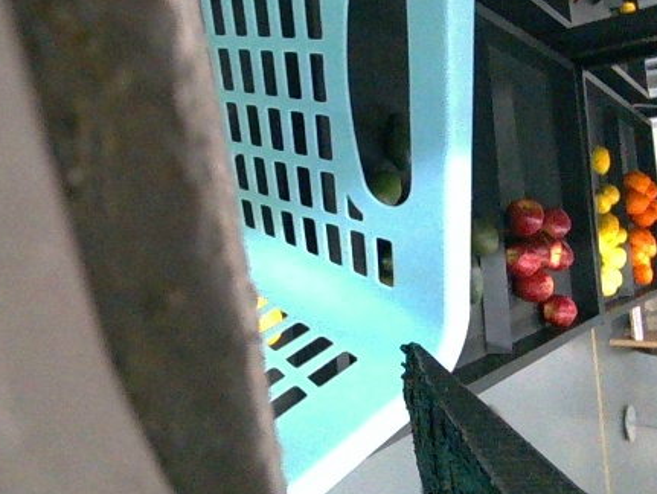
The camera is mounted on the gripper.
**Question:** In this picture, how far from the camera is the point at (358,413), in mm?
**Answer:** I'd say 244 mm.

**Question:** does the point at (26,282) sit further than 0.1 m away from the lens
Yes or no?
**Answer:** no

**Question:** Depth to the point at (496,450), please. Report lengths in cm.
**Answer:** 7.5 cm or so.

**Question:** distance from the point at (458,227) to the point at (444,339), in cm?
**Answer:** Approximately 4.9 cm.

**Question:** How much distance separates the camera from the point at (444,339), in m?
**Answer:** Looks like 0.266 m.

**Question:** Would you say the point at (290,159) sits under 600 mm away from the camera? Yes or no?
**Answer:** yes

